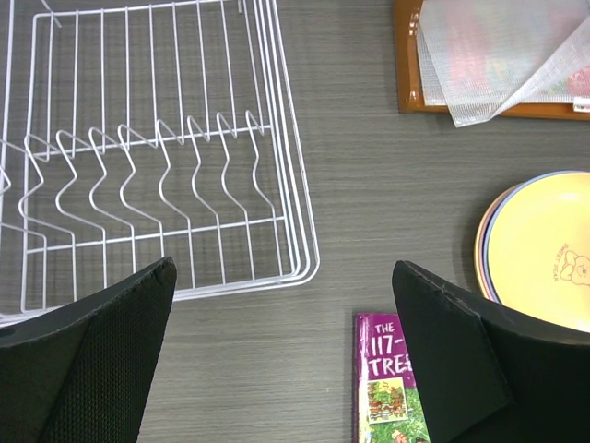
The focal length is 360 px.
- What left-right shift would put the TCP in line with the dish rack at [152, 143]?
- 163 millimetres to the left
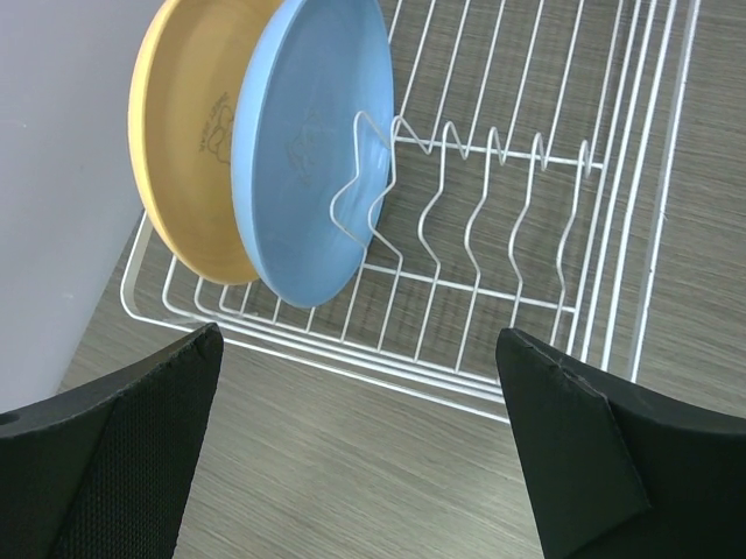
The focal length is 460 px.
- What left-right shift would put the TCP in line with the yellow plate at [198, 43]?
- 94 millimetres to the left
